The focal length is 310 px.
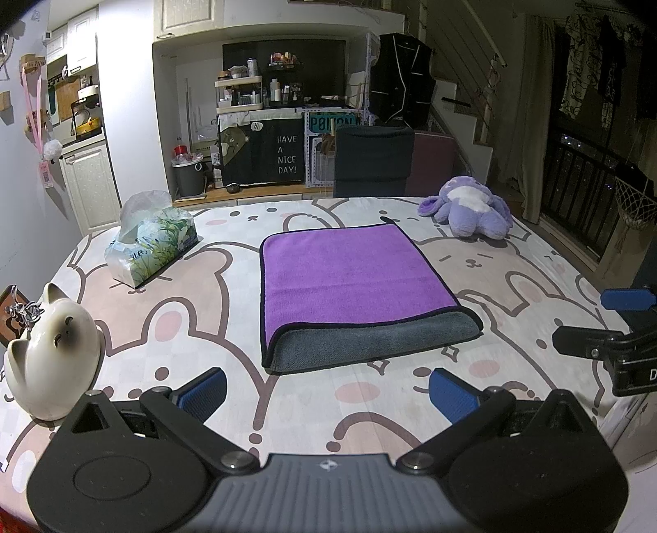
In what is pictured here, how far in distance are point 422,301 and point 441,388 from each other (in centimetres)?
33.9

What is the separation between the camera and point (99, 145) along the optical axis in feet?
5.124

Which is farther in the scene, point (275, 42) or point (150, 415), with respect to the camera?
point (275, 42)

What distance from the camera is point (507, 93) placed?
2.116 m

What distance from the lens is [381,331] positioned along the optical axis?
1.250 ft

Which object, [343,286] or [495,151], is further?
[495,151]

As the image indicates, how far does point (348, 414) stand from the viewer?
0.313 metres

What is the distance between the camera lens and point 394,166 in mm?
1327

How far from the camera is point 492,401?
0.272 ft

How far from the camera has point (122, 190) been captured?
1.828 metres

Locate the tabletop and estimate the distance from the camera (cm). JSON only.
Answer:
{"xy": [534, 287], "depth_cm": 49.5}

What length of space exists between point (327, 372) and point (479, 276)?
0.346 m

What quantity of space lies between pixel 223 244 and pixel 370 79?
1.818m

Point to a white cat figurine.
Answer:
(51, 349)

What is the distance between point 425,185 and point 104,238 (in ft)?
6.644

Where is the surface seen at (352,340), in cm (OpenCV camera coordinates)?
(3.1, 4.9, 36.7)

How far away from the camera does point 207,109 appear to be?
2000 millimetres

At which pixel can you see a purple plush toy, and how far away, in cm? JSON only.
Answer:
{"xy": [472, 211], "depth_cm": 59.3}

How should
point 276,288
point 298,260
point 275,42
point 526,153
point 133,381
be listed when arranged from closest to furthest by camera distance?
1. point 133,381
2. point 276,288
3. point 298,260
4. point 275,42
5. point 526,153

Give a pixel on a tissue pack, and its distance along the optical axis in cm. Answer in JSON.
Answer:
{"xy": [152, 242], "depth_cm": 46.4}

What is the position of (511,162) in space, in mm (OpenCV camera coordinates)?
(1960, -1464, 2588)

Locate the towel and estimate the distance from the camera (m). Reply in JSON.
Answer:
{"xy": [352, 283], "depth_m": 0.479}
